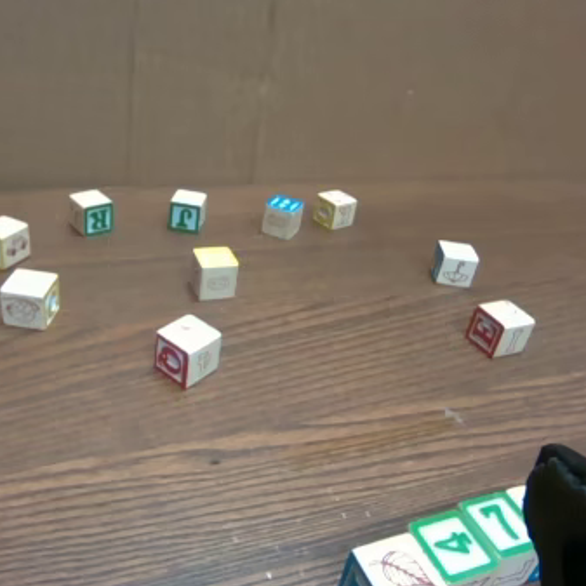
Ignore everything else; how wide is the small cube near 26,293? Tell me briefly.
Answer: I'd put it at 3.9 cm.
